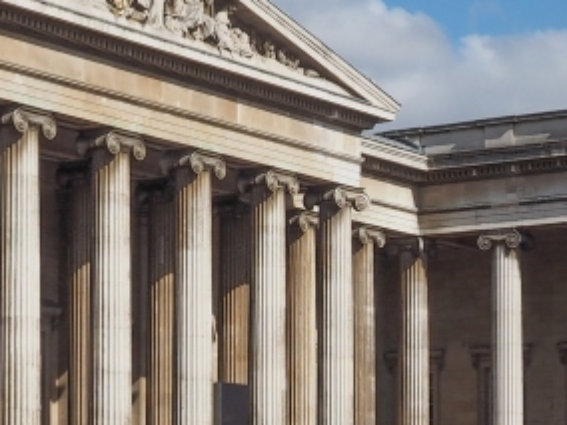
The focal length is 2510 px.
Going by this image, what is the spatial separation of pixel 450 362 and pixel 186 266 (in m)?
19.5

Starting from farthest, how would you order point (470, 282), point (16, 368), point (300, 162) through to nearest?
point (470, 282) → point (300, 162) → point (16, 368)

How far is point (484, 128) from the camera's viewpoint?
69.5 m

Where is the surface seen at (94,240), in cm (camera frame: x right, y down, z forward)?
(-402, 60, 5341)

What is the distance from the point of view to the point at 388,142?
67.7 metres

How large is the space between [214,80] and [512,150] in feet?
44.9

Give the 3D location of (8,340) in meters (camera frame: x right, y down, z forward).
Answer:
(-5.52, 2.57, 50.32)

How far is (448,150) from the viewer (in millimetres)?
69722

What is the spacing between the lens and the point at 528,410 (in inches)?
2845

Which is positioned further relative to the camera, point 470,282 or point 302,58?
point 470,282

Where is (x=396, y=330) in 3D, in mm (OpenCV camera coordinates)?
(3232, 3378, 72013)

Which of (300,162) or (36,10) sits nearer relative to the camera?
(36,10)

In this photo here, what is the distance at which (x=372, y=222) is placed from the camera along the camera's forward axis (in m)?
66.8

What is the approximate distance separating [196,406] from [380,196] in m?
14.3

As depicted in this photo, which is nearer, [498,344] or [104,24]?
[104,24]

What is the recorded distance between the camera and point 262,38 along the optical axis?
193 feet

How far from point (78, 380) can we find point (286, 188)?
8.05 m

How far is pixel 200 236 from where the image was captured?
5587 centimetres

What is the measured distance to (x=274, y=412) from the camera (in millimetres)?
58220

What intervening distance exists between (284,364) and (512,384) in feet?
34.8

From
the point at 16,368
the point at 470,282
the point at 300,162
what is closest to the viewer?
the point at 16,368

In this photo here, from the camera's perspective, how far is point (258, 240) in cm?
5847

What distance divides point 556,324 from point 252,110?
17266 mm
